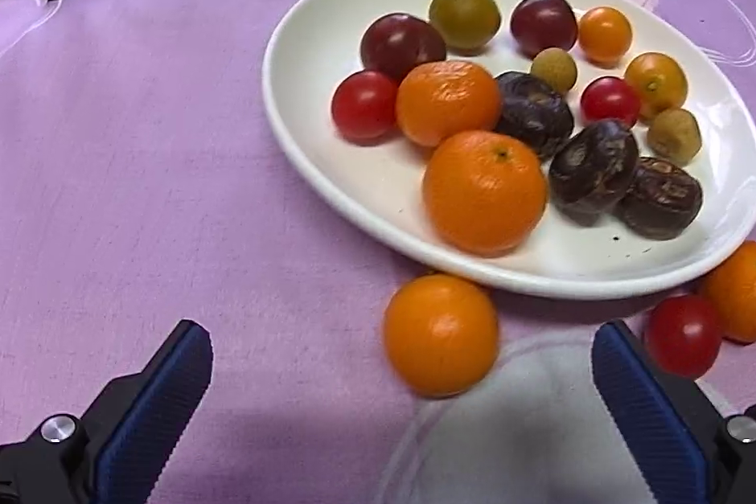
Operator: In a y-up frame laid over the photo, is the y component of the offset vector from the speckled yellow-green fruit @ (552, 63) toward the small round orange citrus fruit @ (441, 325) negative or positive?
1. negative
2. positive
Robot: 1. negative
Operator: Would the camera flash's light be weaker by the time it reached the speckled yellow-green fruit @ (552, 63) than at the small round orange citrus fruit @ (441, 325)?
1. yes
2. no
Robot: 1. yes
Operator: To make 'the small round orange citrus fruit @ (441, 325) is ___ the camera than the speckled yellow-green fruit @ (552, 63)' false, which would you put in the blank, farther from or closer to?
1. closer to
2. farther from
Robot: 2. farther from
